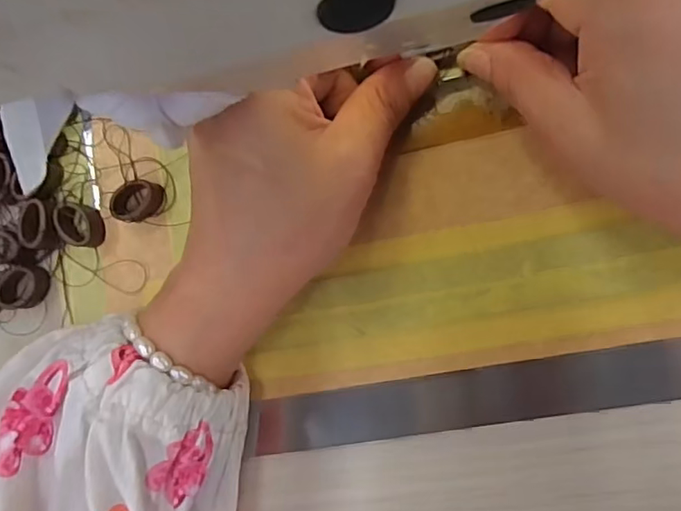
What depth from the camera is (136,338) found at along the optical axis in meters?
0.172

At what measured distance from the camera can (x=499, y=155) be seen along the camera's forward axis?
0.205m

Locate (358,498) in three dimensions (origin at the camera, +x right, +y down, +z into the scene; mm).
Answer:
(8, 96, 211)

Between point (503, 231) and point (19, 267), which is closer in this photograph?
point (503, 231)

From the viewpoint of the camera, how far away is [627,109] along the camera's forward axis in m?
0.144

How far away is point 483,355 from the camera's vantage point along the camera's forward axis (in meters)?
0.200

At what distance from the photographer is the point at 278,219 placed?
0.554 ft

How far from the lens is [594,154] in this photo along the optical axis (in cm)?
15.8

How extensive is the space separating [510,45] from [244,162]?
9.6cm

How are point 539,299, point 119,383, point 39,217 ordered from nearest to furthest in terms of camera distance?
point 119,383
point 539,299
point 39,217

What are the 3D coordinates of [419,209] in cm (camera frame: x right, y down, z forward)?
(3.1, -1.7, 21.0)

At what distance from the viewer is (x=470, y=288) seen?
0.202 metres

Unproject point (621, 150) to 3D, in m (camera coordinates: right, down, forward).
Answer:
(0.079, -0.029, 0.151)

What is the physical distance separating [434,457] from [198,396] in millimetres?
96

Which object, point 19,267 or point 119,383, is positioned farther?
point 19,267

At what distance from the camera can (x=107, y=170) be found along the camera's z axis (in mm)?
235

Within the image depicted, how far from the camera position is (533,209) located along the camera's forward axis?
201 millimetres

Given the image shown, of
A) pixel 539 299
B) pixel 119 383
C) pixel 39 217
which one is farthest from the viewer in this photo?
pixel 39 217

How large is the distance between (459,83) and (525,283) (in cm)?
7.9

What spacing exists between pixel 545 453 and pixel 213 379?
12.6 centimetres

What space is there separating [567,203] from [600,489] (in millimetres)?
106

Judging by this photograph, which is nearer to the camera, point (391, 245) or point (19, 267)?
point (391, 245)

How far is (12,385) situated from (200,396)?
0.059 metres
